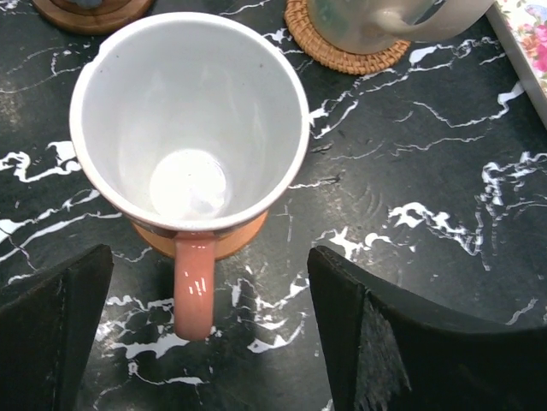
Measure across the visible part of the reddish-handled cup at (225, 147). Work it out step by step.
True size ≈ 7.4 cm
Endpoints: (118, 209), (306, 101)
Size in pixels = √((306 − 118)² + (209 − 101)²) = 217 px
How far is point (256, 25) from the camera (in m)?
0.265
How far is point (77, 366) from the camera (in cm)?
11.6
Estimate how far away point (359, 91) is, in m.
0.262
